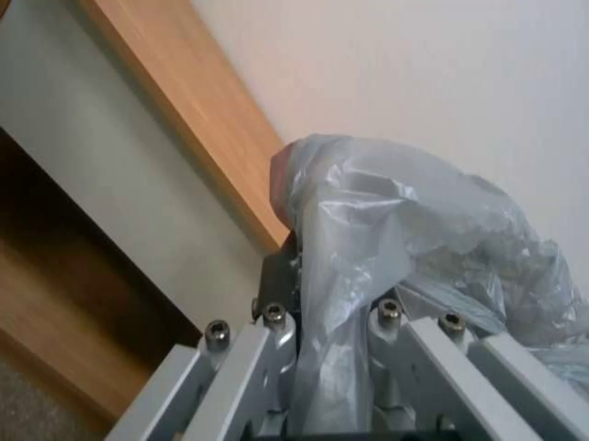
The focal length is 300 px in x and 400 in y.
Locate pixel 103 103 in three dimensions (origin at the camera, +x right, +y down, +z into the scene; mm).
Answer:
(-205, -97, 319)

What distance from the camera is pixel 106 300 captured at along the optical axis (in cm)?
57.2

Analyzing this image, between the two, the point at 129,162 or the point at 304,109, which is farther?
the point at 304,109

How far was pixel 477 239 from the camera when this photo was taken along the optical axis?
5.53 inches

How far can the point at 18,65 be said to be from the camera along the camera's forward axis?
304mm

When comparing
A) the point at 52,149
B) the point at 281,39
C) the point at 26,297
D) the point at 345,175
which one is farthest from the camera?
the point at 281,39

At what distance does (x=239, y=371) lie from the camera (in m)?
0.079

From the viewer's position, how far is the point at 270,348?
3.62 inches

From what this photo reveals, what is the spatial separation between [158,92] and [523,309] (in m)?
0.323

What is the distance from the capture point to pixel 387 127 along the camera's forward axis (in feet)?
2.209

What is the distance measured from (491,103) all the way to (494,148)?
8.2 cm

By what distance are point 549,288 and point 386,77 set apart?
55.7 centimetres

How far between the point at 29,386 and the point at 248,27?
1.940 ft

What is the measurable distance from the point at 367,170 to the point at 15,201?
0.636 metres

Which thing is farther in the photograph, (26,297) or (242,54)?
(242,54)

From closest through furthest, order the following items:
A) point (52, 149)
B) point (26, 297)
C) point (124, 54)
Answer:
point (124, 54)
point (52, 149)
point (26, 297)

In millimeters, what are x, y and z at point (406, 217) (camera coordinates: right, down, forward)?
(50, -2, 135)

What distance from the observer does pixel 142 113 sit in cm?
32.3

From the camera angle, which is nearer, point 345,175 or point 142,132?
point 345,175

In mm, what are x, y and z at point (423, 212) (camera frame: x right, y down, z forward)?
(58, -4, 134)

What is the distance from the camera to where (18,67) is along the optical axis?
0.305 meters

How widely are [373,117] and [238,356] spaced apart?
64.6 cm

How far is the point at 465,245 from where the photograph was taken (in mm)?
141
